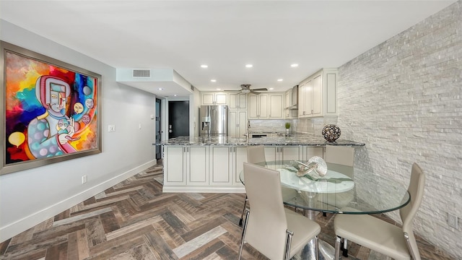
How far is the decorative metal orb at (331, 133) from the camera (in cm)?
293.9
